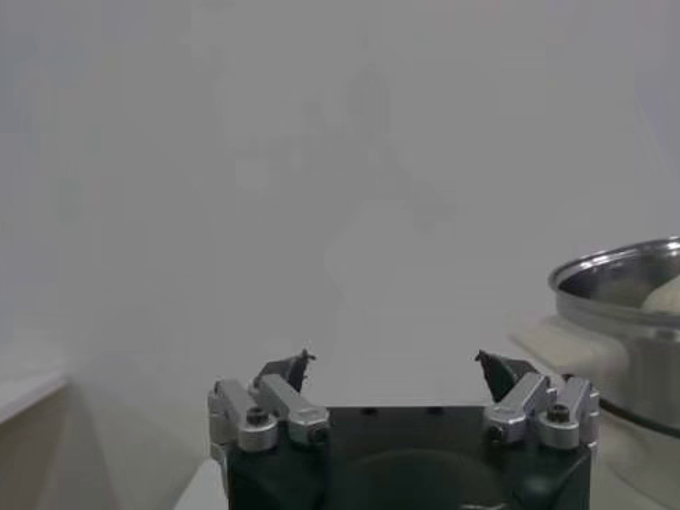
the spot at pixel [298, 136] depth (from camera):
613 mm.
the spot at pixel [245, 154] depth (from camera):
618 mm.
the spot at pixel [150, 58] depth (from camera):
604 mm.
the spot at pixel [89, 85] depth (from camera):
610 mm.
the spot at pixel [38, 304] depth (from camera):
652 mm.
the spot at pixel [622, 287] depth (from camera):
404 mm.
